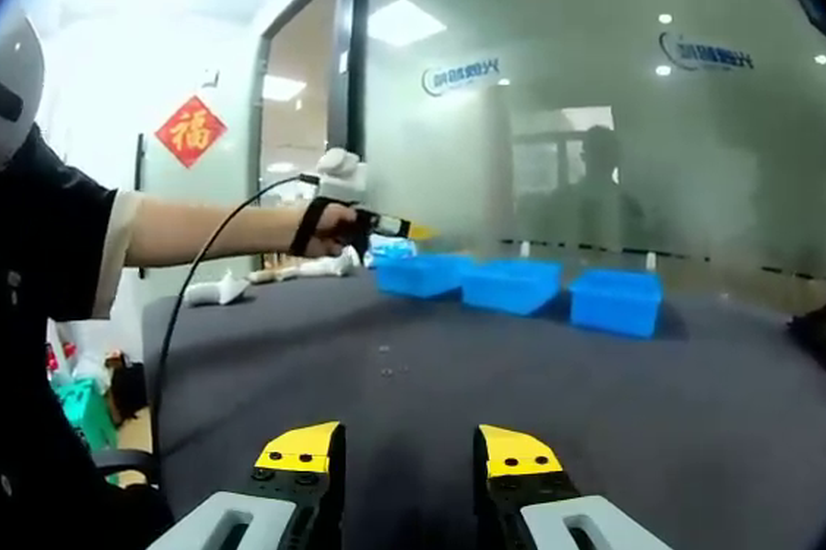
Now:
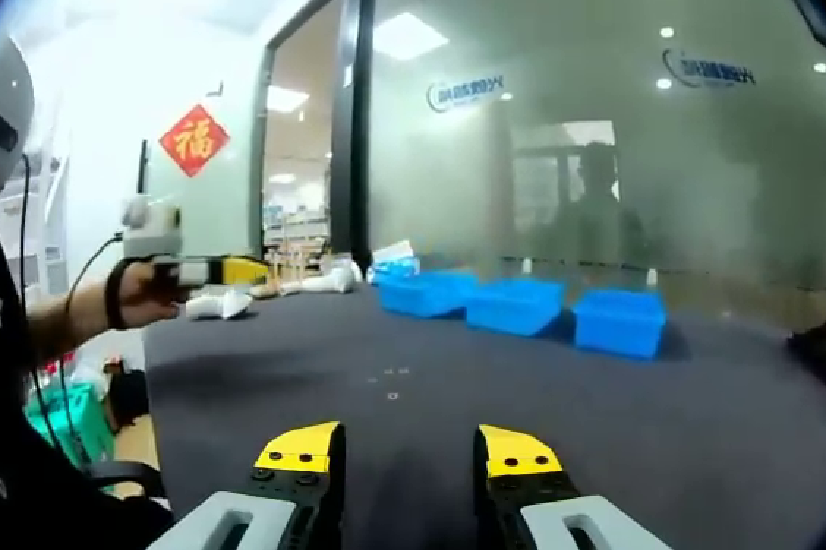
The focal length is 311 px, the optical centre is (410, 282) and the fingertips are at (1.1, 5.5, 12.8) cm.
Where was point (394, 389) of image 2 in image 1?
[390, 367]
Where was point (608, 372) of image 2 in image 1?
[605, 350]
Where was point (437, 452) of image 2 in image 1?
[436, 440]
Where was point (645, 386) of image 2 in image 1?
[642, 367]
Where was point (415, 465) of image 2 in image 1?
[413, 451]
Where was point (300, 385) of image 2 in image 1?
[299, 371]
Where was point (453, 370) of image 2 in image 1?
[449, 349]
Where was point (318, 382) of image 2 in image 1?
[317, 367]
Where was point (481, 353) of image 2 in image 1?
[478, 333]
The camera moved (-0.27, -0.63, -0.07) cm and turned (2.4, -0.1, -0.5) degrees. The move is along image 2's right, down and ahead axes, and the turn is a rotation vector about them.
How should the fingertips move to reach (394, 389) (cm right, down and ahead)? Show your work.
In image 1: (390, 367)
Lens distortion: small
Corrected for the turn = (390, 367) rotated by (-2.4, 0.1, 0.5) degrees = (389, 381)
Disparity in y = 381 - 389 = -8 px, too small to triangulate
Estimated depth: about 27.1 cm
Right of the camera: about -1.5 cm
Down from the camera: about 9.8 cm
Offset = (right, down, depth) - fingertips = (-1.5, 9.8, 27.1) - (1.1, 5.5, 12.8) = (-2.6, 4.3, 14.3) cm
Is that point where the fingertips would close? no
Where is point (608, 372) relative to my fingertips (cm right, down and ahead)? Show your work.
In image 1: (605, 350)
Lens distortion: too large to triangulate
Estimated depth: about 26.9 cm
Right of the camera: about 20.7 cm
Down from the camera: about 9.5 cm
Offset = (right, down, depth) - fingertips = (20.7, 9.5, 26.9) - (1.1, 5.5, 12.8) = (19.6, 4.0, 14.1) cm
Is that point where the fingertips would close? no
